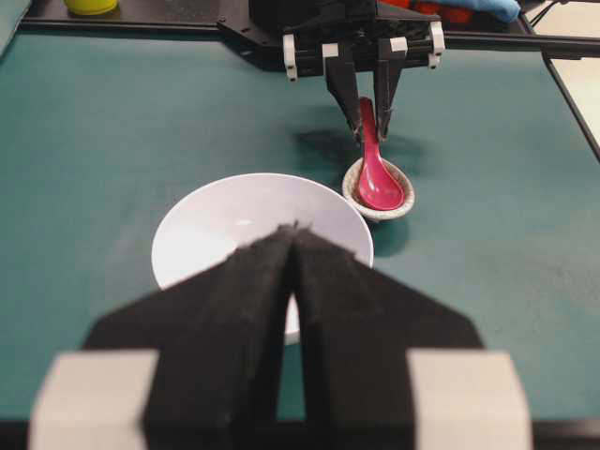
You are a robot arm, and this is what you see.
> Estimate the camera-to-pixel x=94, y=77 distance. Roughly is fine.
Around 64 centimeters.
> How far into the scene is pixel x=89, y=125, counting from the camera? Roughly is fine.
Around 58 centimeters.
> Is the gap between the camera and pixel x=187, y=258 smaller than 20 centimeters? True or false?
False.
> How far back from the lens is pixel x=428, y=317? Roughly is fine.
Around 7 centimeters.
